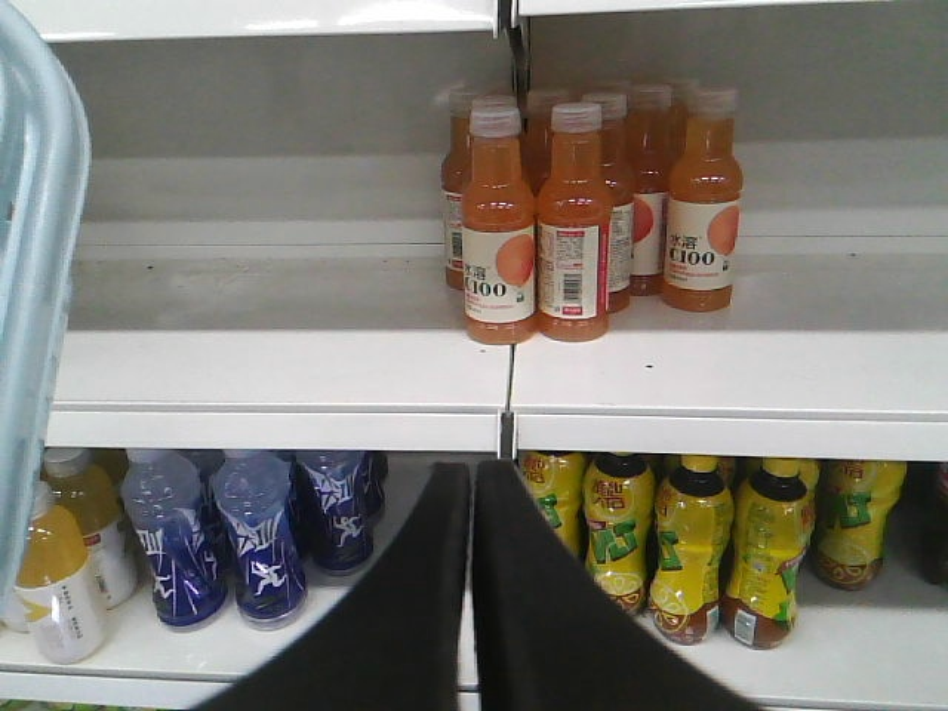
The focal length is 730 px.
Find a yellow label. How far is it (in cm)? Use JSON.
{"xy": [692, 525], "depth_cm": 64.5}
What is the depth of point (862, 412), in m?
0.519
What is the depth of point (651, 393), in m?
0.557
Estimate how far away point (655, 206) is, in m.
0.686
